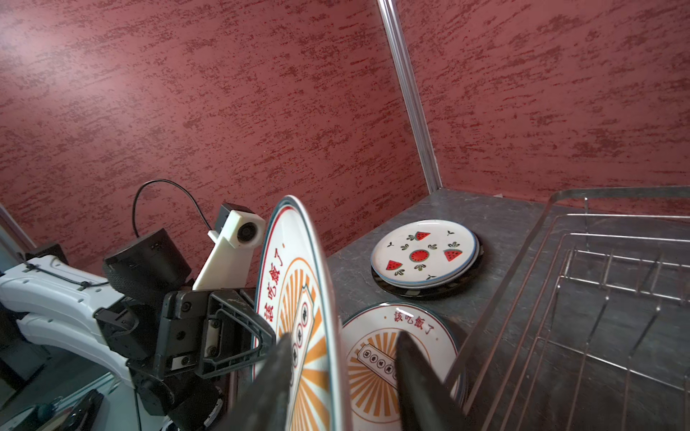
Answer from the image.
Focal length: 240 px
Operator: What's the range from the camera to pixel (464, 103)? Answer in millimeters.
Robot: Around 632 millimeters.
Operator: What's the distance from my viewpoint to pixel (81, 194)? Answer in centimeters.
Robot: Around 53.5 centimeters.
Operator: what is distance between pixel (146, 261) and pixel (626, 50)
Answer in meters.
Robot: Around 0.686 meters.
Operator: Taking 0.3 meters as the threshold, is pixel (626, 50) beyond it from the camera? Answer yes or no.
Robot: Yes.
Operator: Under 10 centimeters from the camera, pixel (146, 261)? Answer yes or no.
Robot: No.
